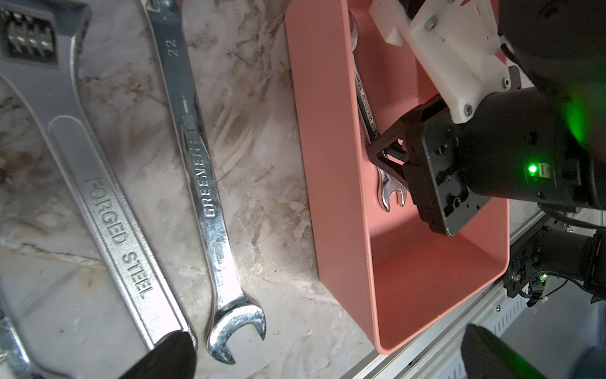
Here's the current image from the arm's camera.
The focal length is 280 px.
**Could you estimate how far the surface at <472, 268> is from the camera (metres)?**
~0.236 m

**Between the surface at <389, 221> and the surface at <105, 201>, how far is it (metres)?**
~0.220 m

**Guess how far the surface at <179, 244> is from the lens. Use metres.**
~0.195 m

**Compute the norm of the vector from the surface at <244, 95> to the surface at <179, 244>. Use metres.**
~0.104 m

**Are the camera and the surface at <389, 221> separated by more than 0.4 m? (Y/N)**
N

**Work out how far the surface at <605, 268> is from the camera's viewpoint. Use metres.**
~0.336 m

**How far does the camera sit from the surface at <79, 301> (metres)?**
~0.175 m

